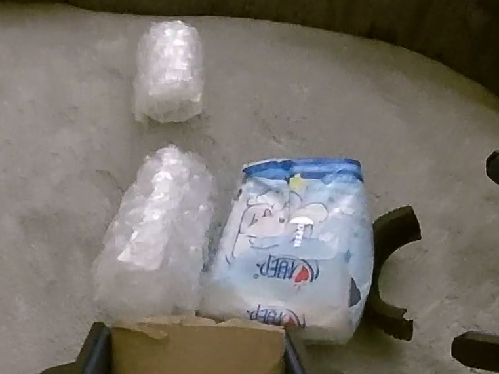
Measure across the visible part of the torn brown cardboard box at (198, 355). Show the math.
Physical size ≈ 4.5 cm
Edges: (112, 355), (282, 355)
Size in pixels = 282 − 112 = 170 px
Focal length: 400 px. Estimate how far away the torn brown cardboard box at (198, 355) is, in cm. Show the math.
Depth = focal length × physical size ÷ size in pixels = 400 × 4.5 ÷ 170 = 10.6 cm
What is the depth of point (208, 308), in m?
0.133
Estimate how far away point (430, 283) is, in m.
0.154
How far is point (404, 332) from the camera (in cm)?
12.9
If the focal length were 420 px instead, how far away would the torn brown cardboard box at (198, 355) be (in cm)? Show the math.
Depth = focal length × physical size ÷ size in pixels = 420 × 4.5 ÷ 170 = 11.1 cm
